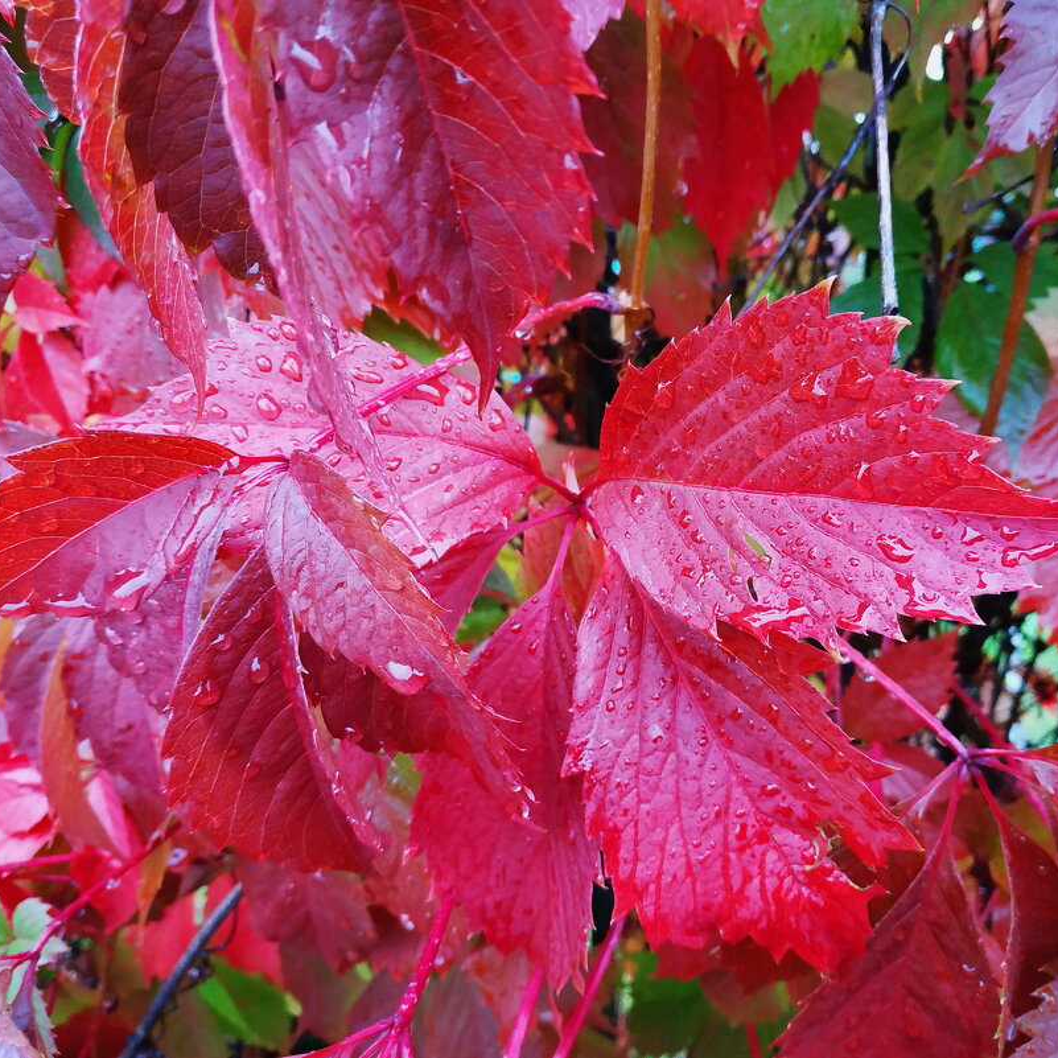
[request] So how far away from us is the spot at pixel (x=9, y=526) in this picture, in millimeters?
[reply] 157 mm
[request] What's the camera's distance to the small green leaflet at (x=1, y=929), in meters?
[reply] 0.224 m
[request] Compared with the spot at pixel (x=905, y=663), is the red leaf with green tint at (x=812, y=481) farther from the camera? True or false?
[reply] False
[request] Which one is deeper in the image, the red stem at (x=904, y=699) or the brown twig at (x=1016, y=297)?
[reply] The brown twig
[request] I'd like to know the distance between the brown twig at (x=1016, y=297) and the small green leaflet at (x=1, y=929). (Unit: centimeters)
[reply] 28.0 cm
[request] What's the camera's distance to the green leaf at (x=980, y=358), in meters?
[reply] 0.285 m
